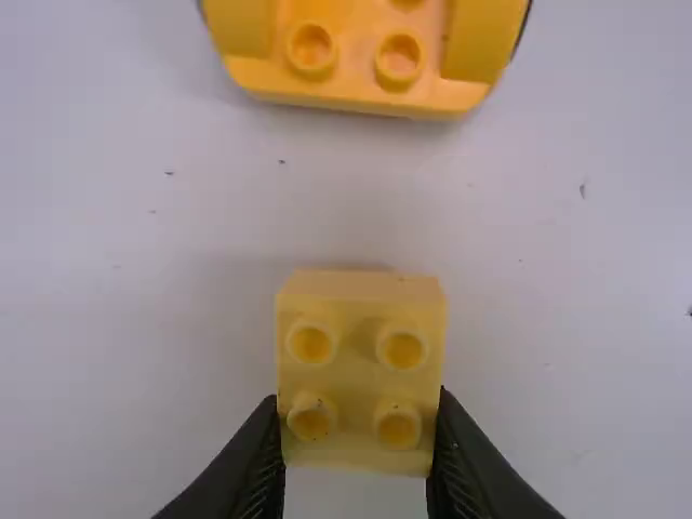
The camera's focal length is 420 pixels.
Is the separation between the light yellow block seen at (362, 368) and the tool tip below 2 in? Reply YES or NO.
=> YES
